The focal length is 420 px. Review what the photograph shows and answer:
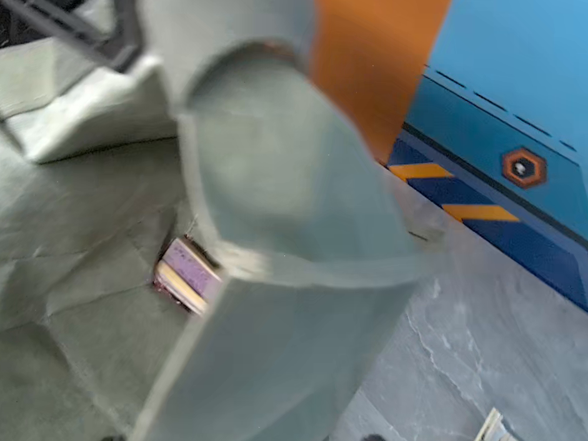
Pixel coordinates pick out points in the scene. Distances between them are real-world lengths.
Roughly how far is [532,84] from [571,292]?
0.230 meters

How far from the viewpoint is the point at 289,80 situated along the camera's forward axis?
0.137 m

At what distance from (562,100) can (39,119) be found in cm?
42.6

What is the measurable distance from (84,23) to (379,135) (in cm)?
45.3

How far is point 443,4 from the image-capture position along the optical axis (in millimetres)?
430

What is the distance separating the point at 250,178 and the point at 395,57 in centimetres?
42.7

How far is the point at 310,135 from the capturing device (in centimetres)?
13.9

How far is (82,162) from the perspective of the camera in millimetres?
216

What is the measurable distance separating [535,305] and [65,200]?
0.498 m

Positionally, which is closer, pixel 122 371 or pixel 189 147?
pixel 189 147

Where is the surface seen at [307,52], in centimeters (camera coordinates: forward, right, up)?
(14.0, 0.3, 5.1)

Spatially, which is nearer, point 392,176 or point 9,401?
point 9,401

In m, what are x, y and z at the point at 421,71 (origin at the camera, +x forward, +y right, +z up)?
(0.485, 0.136, 0.153)

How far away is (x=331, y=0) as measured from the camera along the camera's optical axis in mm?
511

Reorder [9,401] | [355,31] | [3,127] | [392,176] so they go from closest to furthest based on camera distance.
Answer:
[3,127], [9,401], [355,31], [392,176]

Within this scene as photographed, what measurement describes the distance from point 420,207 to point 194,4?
1.611ft

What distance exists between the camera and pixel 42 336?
326mm

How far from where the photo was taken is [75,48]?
16.8 cm

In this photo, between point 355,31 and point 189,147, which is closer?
point 189,147

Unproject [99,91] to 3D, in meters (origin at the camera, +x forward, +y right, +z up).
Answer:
(0.170, -0.083, 0.051)

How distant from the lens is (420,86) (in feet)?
1.626

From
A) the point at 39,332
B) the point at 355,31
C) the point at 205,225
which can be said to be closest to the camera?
the point at 205,225

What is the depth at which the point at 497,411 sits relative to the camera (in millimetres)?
413
